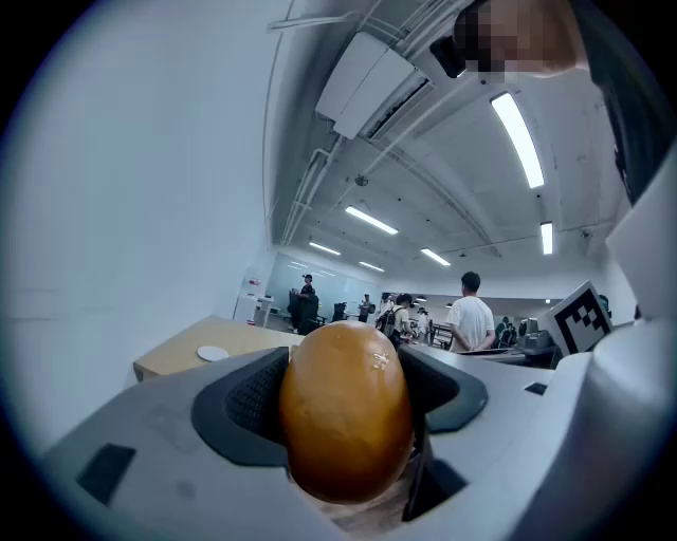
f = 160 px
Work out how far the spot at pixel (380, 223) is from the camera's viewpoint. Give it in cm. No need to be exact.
292 centimetres

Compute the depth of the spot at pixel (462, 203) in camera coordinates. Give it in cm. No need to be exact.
240 centimetres

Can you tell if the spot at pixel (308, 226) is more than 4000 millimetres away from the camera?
Yep

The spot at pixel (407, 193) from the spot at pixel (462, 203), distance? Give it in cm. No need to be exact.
108 centimetres

